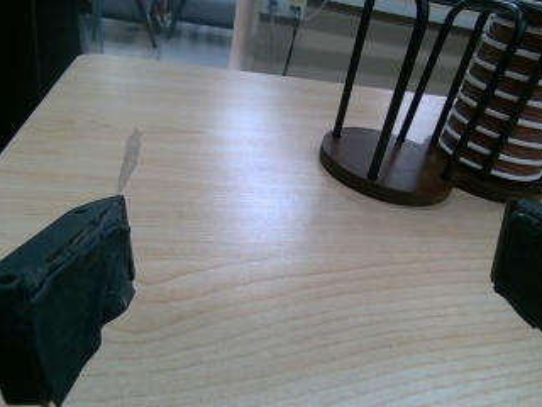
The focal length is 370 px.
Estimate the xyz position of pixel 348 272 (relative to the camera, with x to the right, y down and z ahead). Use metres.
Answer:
(0.040, 0.036, 0.191)

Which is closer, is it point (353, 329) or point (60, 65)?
point (353, 329)

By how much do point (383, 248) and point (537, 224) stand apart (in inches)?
5.46

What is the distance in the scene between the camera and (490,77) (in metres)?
0.268

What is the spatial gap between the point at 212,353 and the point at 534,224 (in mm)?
114

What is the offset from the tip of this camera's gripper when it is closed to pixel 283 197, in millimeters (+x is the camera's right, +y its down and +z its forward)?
(-2, -11, 127)

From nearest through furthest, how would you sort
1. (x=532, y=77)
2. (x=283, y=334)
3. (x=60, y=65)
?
(x=283, y=334) → (x=532, y=77) → (x=60, y=65)

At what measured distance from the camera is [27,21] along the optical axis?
101.8 cm

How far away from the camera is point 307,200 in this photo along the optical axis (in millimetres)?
243

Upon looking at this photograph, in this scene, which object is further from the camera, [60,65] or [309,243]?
[60,65]

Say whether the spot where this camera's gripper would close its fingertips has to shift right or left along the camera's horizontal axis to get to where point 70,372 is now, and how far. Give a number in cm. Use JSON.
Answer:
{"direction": "left", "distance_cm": 4.6}

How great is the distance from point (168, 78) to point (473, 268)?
0.342 meters

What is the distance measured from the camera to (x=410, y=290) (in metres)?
0.188

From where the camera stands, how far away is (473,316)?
0.592ft

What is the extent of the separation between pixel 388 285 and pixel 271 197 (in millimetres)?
90

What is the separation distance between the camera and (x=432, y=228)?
242mm

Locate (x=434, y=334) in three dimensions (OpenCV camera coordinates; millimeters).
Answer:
(75, 60, 166)

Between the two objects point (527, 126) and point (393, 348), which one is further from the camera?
point (527, 126)

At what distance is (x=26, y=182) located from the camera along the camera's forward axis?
0.209 meters

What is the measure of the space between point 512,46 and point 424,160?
0.099 metres

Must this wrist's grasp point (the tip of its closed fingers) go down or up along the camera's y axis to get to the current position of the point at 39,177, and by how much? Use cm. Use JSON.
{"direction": "up", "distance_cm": 2.3}

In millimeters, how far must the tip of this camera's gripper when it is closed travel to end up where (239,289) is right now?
69

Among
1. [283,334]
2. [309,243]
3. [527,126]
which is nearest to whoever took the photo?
[283,334]

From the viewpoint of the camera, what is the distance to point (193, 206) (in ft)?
0.712

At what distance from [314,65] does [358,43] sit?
4.509 feet

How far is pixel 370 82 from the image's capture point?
166.6 centimetres

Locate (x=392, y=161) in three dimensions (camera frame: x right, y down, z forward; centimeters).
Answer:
(9.5, -3.2, 28.7)
